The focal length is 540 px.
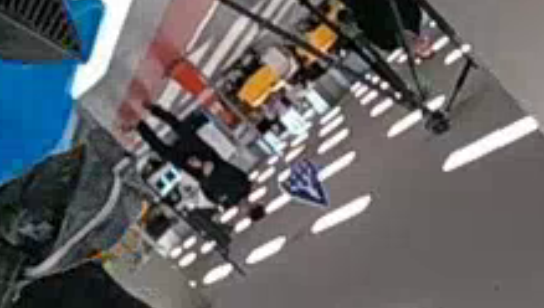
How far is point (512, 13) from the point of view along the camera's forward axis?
7.668 feet

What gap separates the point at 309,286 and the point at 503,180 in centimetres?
235.5

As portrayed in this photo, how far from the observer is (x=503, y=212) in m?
3.888

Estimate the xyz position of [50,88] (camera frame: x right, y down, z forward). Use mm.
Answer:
(-248, -73, 608)

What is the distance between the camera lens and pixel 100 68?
0.903m

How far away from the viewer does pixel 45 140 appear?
2.307 ft

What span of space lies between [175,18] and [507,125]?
3250mm

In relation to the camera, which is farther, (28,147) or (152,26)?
(152,26)

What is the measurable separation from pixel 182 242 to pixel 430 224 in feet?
15.757

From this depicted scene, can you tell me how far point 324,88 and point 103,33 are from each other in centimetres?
1002.1

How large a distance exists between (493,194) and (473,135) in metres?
1.621

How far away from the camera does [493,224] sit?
12.651 ft

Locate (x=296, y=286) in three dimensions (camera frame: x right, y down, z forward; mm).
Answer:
(278, 1506, 5980)

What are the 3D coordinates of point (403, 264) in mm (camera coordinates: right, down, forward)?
(1101, 930, 4448)

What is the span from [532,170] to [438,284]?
118.5cm

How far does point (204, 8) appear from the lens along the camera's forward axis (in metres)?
4.601

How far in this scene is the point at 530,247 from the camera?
3272 millimetres

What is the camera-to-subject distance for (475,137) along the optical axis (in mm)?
5579

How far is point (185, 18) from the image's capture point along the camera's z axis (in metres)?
4.399
